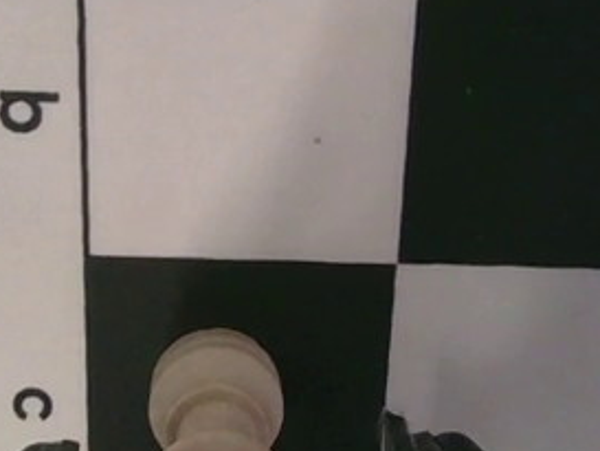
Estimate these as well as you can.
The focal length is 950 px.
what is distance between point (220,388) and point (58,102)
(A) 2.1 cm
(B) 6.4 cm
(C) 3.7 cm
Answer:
(C)
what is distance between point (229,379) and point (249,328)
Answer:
0.9 cm.
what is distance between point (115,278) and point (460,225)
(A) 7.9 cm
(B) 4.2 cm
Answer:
(B)
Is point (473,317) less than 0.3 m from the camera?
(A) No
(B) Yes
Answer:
(B)
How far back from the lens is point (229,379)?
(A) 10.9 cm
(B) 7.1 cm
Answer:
(A)
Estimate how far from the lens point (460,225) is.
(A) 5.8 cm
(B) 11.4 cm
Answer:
(B)
